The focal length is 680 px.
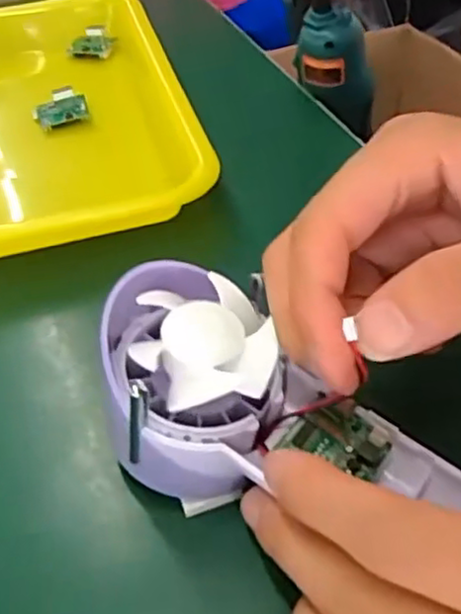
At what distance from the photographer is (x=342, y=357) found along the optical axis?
0.187 metres

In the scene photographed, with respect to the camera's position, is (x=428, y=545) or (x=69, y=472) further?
(x=69, y=472)

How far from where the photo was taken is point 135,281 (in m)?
0.229

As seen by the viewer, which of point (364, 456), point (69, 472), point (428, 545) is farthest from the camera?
point (69, 472)

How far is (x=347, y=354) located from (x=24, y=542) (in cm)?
45.5

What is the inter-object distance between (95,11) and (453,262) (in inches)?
14.88

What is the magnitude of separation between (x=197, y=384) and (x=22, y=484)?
0.413m

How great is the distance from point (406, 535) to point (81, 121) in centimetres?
30.3

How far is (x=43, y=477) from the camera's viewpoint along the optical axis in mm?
576

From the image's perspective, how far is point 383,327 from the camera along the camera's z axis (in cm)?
18.8

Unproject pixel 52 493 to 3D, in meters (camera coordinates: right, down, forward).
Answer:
(-0.148, 0.152, 0.575)

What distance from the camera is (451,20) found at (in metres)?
1.305

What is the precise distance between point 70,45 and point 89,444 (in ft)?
1.070

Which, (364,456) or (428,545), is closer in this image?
(428,545)

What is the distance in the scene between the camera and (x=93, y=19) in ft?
1.518

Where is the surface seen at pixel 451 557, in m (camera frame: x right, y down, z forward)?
(0.049, 0.055, 0.161)

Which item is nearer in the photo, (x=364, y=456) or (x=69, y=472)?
(x=364, y=456)

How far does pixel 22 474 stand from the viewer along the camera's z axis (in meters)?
0.572

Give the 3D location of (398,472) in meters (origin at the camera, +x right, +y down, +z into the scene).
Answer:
(0.051, 0.050, 0.220)

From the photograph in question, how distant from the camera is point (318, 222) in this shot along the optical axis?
0.642ft

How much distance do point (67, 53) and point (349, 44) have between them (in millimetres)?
193

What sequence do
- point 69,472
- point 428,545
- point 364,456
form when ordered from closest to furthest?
point 428,545, point 364,456, point 69,472

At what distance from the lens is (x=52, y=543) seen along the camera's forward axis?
22.09 inches
